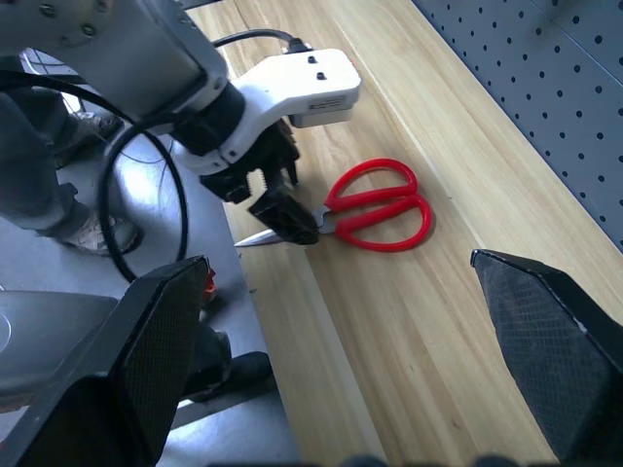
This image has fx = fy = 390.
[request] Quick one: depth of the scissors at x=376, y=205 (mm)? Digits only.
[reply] 331
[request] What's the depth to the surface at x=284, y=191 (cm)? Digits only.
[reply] 24.3
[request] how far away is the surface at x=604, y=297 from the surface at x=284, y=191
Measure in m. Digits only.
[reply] 0.250
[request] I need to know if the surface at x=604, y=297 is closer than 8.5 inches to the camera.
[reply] No
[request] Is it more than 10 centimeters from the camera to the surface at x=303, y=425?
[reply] Yes
